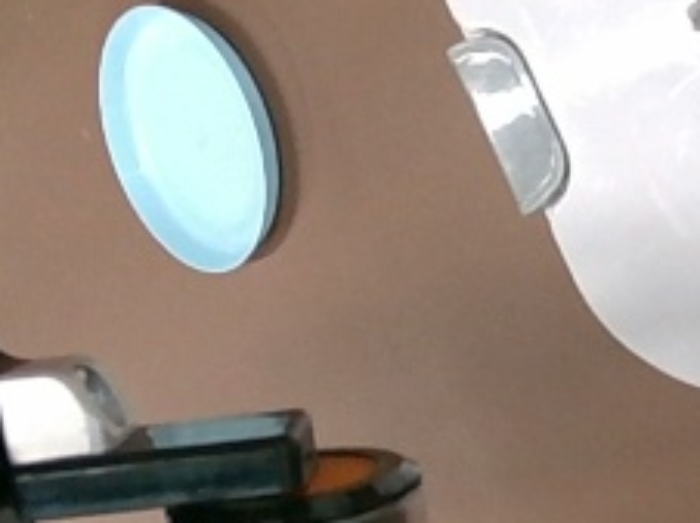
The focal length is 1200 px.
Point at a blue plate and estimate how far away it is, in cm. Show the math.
Position in the image: (190, 131)
Edge pixels: (146, 8), (232, 266)
Apparent span = √((232 − 146)² + (266 − 8)²) = 272 px
True span ≈ 18.3 cm
Depth = focal length × true span ÷ apparent span = 1200 × 18.3 ÷ 272 = 80.7 cm
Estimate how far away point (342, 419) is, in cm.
84.9
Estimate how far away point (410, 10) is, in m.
0.66
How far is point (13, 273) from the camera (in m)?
1.14
